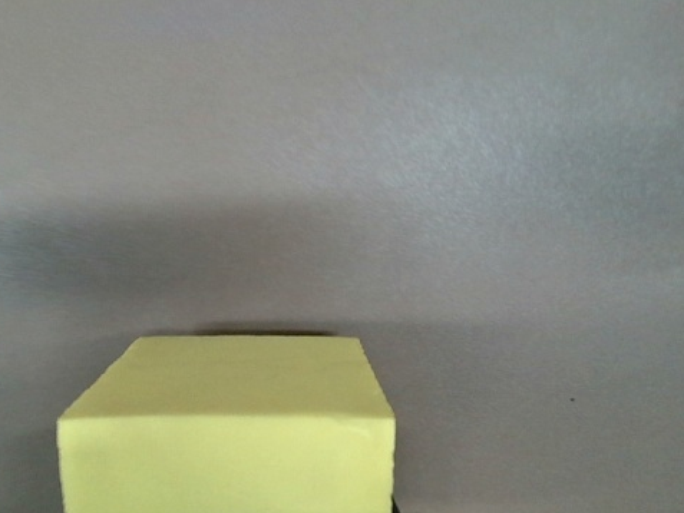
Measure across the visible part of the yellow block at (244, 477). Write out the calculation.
True size ≈ 6.3 cm
Edge pixels: (60, 477), (392, 477)
Size in the image = 392 - 60 = 332 px
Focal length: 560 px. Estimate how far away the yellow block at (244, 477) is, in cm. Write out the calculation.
Distance from the camera = focal length · true size / size in the image = 560 · 6.3 / 332 = 10.6 cm
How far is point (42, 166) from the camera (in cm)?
17.3
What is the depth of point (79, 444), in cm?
10.3
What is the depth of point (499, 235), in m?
0.172
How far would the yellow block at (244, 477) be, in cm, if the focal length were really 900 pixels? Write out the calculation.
Distance from the camera = focal length · true size / size in the image = 900 · 6.3 / 332 = 17.1 cm
